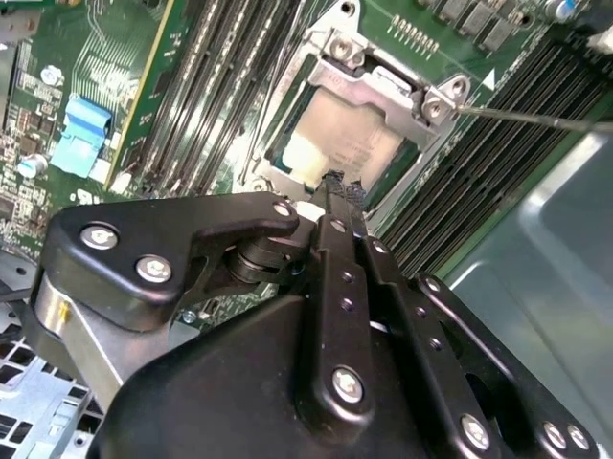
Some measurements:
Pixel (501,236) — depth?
Estimated at 18.8 centimetres.
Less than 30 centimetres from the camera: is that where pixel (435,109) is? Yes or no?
Yes.
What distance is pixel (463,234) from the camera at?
Its depth is about 19.3 centimetres.
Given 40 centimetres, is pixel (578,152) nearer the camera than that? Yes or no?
Yes.
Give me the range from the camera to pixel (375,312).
About 10.3 centimetres.
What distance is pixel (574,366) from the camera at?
It's 13.1 centimetres away.
